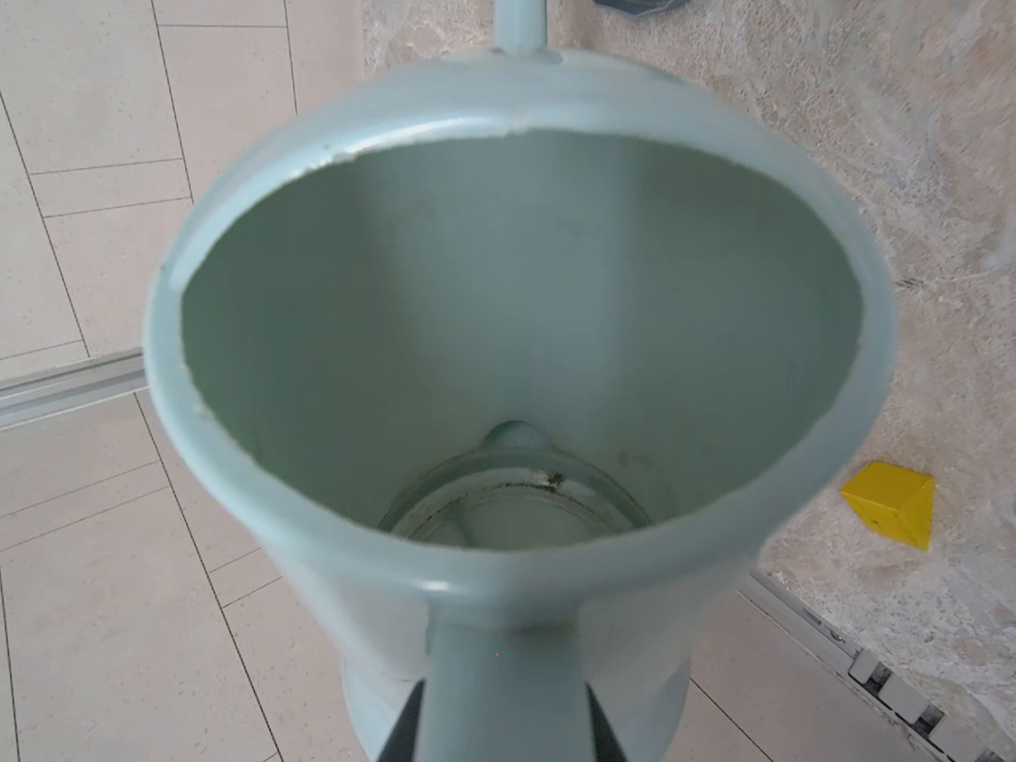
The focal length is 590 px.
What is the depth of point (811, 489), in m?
0.066
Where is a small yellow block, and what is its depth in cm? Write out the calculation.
Position in the image: (888, 494)
Endpoints: (879, 534), (902, 467)
Size in pixels = √((902 - 879)² + (534 - 467)²) = 71 px
True size ≈ 3.5 cm
Depth = focal length × true size / size in pixels = 590 × 3.5 / 71 = 29.1 cm
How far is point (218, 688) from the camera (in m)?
0.392
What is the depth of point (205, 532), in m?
0.490
